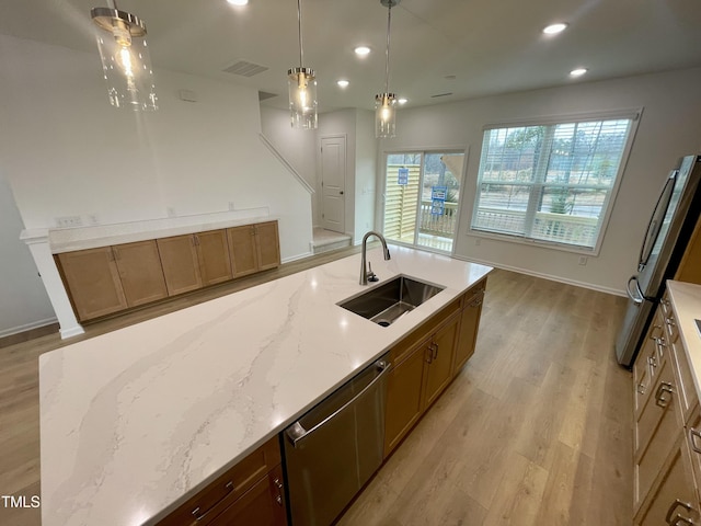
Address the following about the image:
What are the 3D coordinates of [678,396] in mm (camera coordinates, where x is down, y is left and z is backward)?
(570, -1406, -1213)

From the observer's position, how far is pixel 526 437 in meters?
1.82

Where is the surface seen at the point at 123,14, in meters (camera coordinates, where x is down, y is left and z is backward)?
(-0.87, 0.79, -0.99)

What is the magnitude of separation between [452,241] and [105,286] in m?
4.99

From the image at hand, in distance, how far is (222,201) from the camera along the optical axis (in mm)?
3984

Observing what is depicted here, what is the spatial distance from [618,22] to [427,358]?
2.73 metres

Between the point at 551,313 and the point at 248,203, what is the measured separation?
4.24 m

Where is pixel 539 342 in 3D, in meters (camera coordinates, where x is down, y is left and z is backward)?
(0.77, -1.84, -2.75)

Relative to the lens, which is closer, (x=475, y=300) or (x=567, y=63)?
(x=475, y=300)

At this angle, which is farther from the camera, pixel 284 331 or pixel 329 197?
pixel 329 197

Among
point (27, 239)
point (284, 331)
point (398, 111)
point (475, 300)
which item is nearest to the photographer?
point (284, 331)

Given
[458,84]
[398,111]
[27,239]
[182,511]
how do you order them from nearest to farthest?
[182,511] → [27,239] → [458,84] → [398,111]

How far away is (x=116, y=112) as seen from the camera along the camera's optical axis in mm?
3006

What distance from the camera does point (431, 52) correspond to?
8.51 ft

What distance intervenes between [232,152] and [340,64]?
6.24ft

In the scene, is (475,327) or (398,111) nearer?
(475,327)

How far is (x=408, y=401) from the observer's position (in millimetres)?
1622

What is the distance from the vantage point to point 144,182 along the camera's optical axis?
10.9 feet

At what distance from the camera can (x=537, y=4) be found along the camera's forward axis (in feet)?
6.02

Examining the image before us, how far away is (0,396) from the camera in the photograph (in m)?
2.09

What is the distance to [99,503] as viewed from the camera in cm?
64

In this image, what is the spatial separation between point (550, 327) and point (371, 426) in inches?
103

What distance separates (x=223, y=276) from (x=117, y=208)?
1369 millimetres
